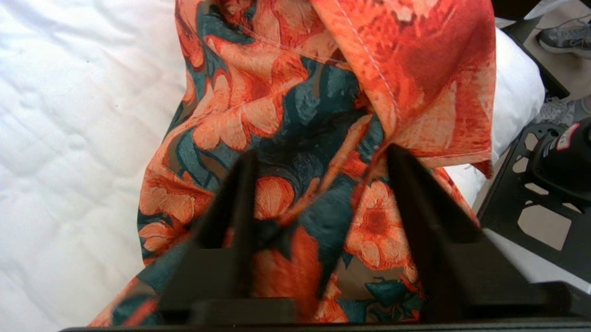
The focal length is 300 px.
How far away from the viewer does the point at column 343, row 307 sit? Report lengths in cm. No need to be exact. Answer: 30cm
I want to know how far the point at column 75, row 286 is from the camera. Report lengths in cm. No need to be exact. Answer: 27cm
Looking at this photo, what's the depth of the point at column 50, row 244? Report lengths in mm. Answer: 273mm
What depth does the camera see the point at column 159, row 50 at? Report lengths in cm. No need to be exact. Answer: 34cm
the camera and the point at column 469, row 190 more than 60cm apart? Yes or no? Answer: no
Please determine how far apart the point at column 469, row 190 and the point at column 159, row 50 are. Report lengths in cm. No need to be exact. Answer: 43cm
